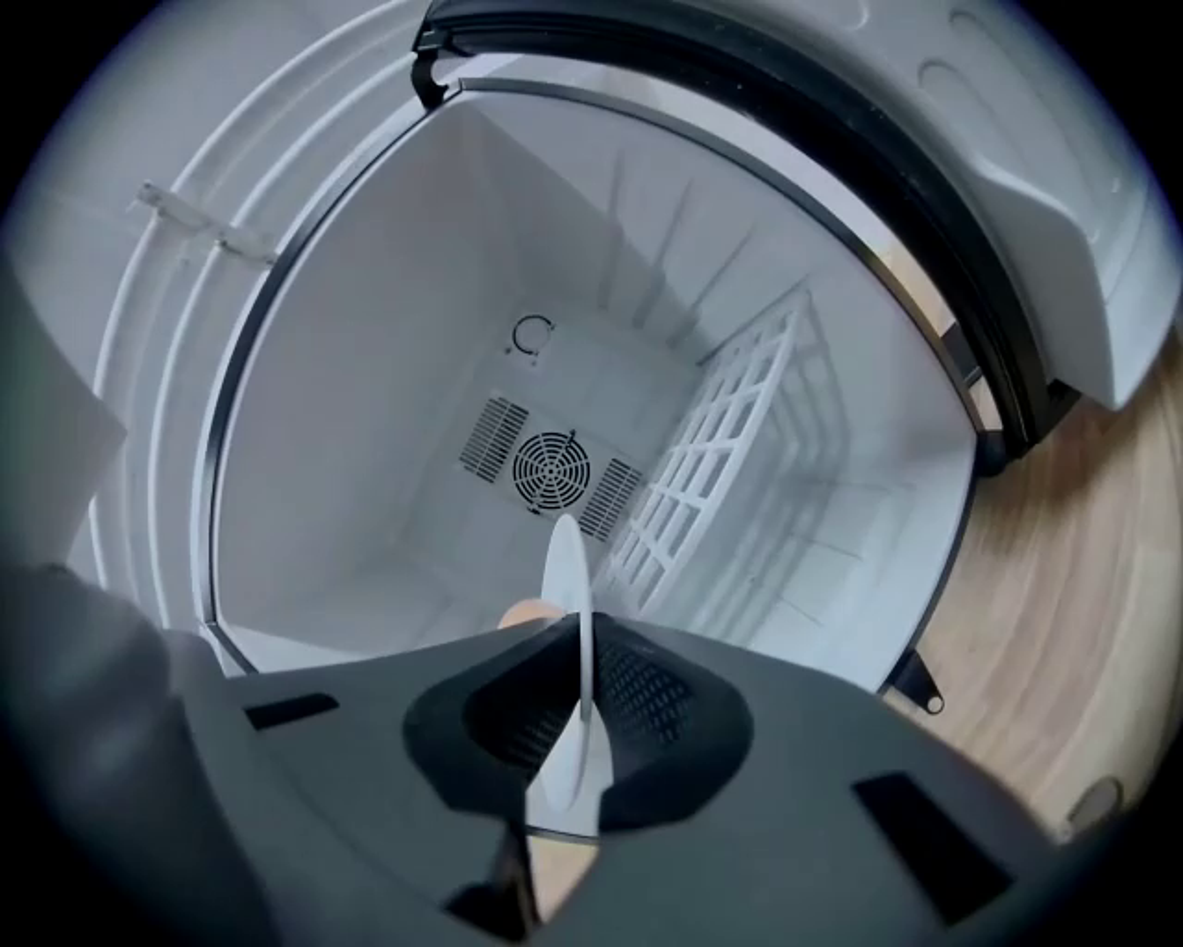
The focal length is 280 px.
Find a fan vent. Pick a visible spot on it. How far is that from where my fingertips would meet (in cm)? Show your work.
Where the fingertips would meet: at (573, 609), depth ≈ 10.7 cm
Fan vent: at (553, 467), depth ≈ 29.0 cm
Ahead = object depth − fingertip depth = 29.0 − 10.7 = 18.3 cm
Right of the fingertips ≈ -3.2 cm
Down from the fingertips ≈ -6.5 cm
Straight-line distance = √(ahead² + right² + down²) = √(18.3² + (-3.2)² + (-6.5)²) = 19.7 cm
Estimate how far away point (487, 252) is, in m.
0.189
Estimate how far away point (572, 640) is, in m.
0.094
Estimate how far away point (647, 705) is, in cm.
7.0
